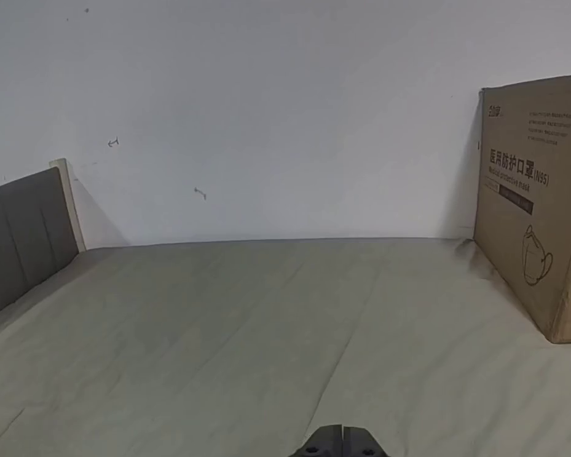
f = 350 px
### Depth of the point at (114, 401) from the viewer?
48.4 cm

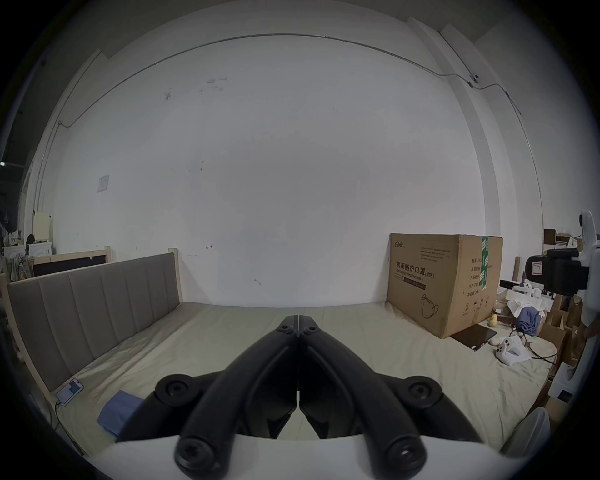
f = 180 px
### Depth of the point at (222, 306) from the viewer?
107.9 cm

